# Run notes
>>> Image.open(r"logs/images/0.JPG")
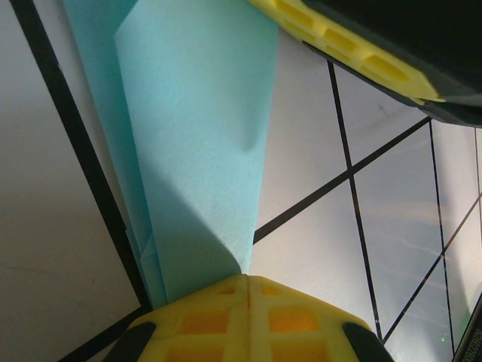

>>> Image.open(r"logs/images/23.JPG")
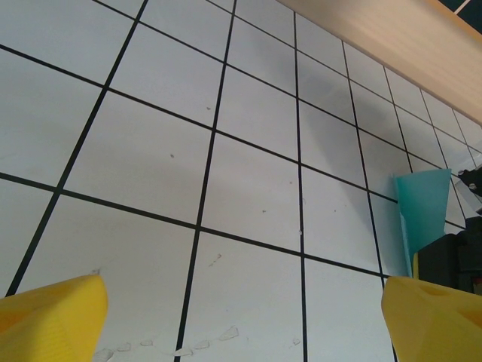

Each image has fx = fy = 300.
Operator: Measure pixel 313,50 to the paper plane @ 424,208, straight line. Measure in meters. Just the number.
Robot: 0.27
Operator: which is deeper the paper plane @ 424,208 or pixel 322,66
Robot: pixel 322,66
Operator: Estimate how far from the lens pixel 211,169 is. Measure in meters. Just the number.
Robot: 0.26
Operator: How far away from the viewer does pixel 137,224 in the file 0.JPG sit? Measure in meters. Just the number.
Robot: 0.07
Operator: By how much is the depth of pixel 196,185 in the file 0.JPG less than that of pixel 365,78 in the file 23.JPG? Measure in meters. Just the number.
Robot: 0.40
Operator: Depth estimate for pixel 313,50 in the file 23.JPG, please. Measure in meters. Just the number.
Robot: 0.45
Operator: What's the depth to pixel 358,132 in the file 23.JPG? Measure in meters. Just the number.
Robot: 0.40
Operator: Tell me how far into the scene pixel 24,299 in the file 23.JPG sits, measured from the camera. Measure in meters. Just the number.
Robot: 0.07
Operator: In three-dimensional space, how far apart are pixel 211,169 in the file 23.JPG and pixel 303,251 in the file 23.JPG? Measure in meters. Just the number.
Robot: 0.11
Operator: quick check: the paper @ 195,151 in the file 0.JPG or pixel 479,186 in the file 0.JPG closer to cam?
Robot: paper @ 195,151 in the file 0.JPG
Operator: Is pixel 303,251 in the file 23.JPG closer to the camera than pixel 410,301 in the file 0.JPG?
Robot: No
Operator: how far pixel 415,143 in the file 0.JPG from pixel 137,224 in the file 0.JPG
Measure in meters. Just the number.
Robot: 0.17
